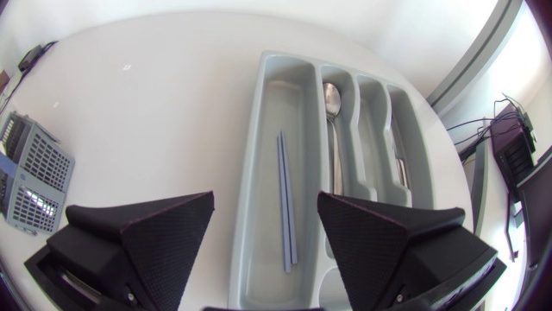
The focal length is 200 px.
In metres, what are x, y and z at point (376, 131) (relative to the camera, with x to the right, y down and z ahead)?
(0.181, -0.023, 0.292)

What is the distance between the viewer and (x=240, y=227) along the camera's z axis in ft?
0.570

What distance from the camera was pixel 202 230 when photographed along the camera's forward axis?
90 mm

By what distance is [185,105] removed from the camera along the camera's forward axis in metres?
0.286

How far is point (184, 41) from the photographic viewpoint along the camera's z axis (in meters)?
0.370

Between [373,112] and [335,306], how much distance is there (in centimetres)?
30.5

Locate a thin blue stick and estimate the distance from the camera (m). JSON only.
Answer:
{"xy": [285, 199], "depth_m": 0.235}

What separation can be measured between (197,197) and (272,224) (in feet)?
0.510

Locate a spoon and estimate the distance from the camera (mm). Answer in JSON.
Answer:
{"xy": [333, 99], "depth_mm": 301}

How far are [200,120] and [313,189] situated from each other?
0.606 feet

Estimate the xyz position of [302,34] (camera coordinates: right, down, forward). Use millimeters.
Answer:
(86, -278, 433)

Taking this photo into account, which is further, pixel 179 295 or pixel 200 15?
pixel 200 15

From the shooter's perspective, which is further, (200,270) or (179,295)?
(200,270)

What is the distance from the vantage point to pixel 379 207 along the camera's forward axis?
0.205ft

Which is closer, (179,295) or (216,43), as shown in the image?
(179,295)

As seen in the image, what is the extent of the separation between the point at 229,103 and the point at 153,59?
0.724 ft

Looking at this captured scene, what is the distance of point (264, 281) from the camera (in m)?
0.185

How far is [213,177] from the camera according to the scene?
23.8cm

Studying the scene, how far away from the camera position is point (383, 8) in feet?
1.284
